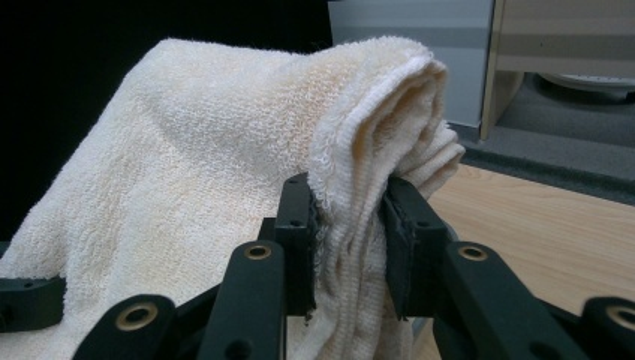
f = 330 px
<question>i need the depth for pixel x=36, y=285
Use a full sentence.</question>
<answer>The camera is separated from pixel x=36, y=285 by 5.2 inches.</answer>
<question>Please tell me whether pixel x=240, y=174 or pixel x=614, y=242 is farther from the camera. Use a full sentence.</question>
<answer>In terms of distance to the camera, between pixel x=240, y=174 and pixel x=614, y=242 the larger belongs to pixel x=614, y=242.</answer>
<question>Find which of pixel x=351, y=17 and pixel x=315, y=213 lies farther from the camera. Use a full sentence.</question>
<answer>Depth comparison of pixel x=351, y=17 and pixel x=315, y=213: the farther is pixel x=351, y=17.</answer>
<question>I'm checking: pixel x=282, y=231 further than 7 inches from the camera?</question>
<answer>No.</answer>
<question>please estimate depth for pixel x=494, y=96
Use a full sentence.</question>
<answer>The depth of pixel x=494, y=96 is 52.0 inches.</answer>
